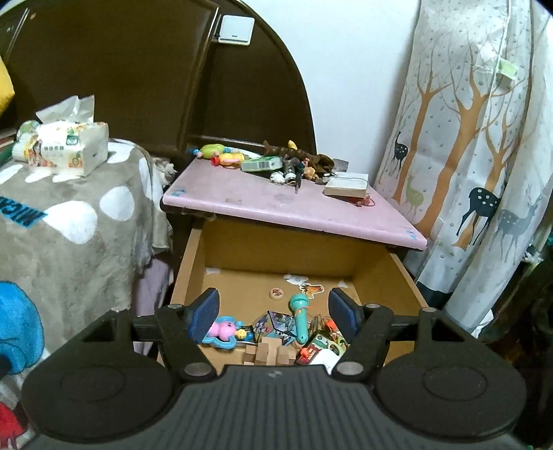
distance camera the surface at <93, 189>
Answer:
Maybe 29.9 centimeters.
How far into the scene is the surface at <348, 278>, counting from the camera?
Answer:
The camera is 58.9 centimeters from the surface at <348, 278>.
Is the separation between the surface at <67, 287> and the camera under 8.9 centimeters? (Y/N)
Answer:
N
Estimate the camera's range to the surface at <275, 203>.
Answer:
About 42.4 centimeters from the camera.
